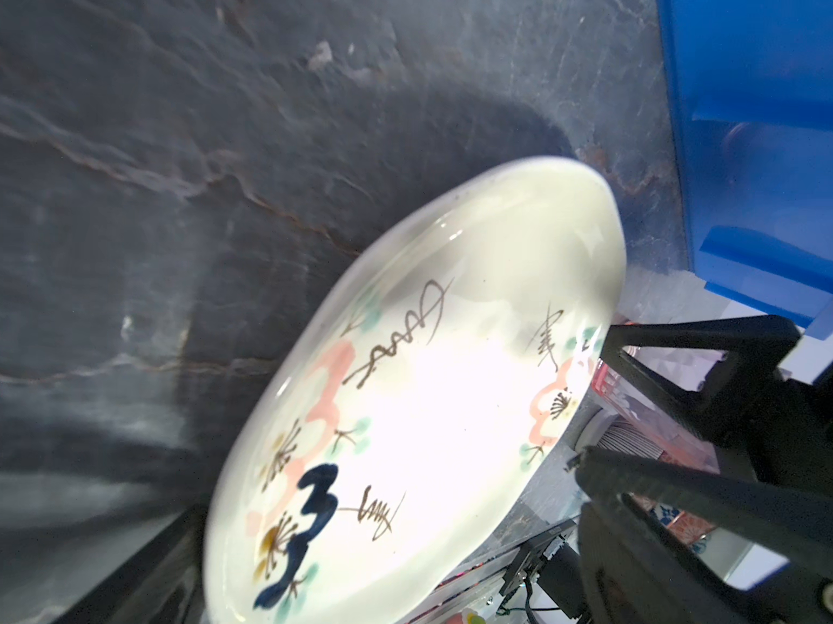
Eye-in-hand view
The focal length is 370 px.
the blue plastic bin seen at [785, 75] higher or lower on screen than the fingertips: higher
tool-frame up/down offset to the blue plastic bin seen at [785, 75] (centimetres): up 10.1
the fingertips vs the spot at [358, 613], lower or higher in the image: higher
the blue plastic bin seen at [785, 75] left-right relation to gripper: right
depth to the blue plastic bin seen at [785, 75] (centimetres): 12.4
